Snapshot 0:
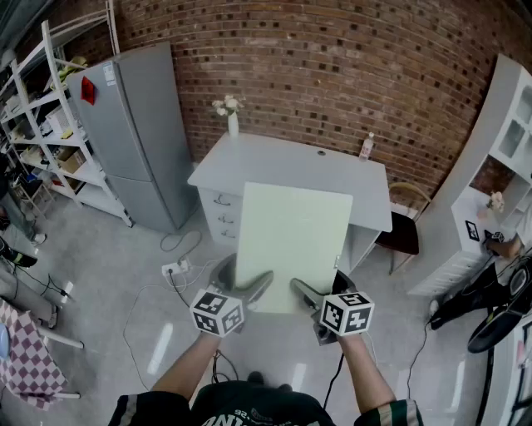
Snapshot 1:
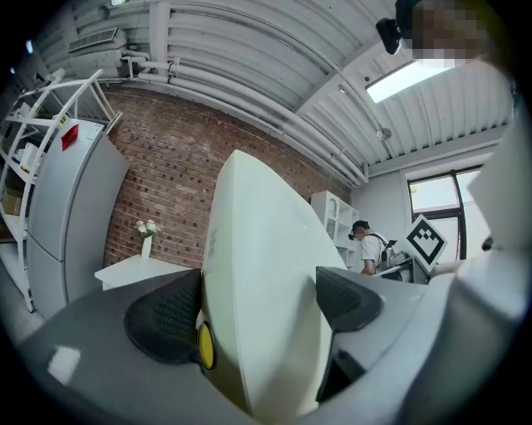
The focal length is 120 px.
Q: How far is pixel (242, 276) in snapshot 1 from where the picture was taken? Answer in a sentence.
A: The camera depth at pixel (242, 276) in snapshot 1 is 7 cm.
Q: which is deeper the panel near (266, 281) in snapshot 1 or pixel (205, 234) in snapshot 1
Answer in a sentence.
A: Ranking the panel near (266, 281) in snapshot 1 and pixel (205, 234) in snapshot 1 by depth, the farther comes out as pixel (205, 234) in snapshot 1.
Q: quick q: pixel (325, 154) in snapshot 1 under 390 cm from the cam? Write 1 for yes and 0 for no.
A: 1
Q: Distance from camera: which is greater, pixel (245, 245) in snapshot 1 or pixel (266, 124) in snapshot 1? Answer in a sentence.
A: Of pixel (245, 245) in snapshot 1 and pixel (266, 124) in snapshot 1, the camera is farther from pixel (266, 124) in snapshot 1.
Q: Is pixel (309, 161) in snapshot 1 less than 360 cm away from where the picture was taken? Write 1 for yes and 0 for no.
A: 1
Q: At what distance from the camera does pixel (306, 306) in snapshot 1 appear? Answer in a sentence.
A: The distance from the camera to pixel (306, 306) in snapshot 1 is 8 cm.
